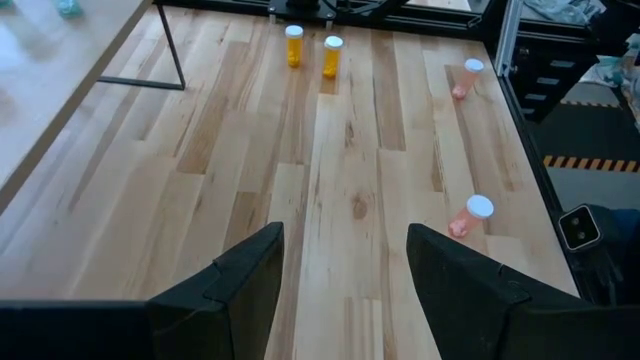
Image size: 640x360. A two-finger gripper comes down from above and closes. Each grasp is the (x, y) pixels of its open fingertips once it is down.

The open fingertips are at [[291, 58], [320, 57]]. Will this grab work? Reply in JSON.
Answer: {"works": false, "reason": "misses"}

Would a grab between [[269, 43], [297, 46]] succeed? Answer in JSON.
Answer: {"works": false, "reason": "finger_hits_object"}

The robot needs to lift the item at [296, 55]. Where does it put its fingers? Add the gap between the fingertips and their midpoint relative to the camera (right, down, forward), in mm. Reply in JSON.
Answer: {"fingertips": [[280, 46], [307, 48]], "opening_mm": 45, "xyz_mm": [-45, -221, 528]}

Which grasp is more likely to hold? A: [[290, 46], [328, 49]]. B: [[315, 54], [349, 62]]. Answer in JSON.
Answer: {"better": "B", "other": "slips"}

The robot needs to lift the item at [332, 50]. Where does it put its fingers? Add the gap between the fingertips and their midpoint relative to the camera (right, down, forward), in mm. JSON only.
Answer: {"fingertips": [[318, 56], [346, 60]], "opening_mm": 45, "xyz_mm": [17, -199, 519]}

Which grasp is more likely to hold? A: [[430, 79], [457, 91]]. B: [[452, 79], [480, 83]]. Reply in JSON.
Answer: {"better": "B", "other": "misses"}

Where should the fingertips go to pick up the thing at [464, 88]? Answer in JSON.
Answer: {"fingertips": [[453, 74], [480, 86]]}

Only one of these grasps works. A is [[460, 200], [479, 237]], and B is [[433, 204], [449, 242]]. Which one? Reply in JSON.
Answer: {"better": "A", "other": "misses"}

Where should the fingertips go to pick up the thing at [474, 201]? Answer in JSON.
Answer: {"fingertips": [[452, 203], [486, 232]]}

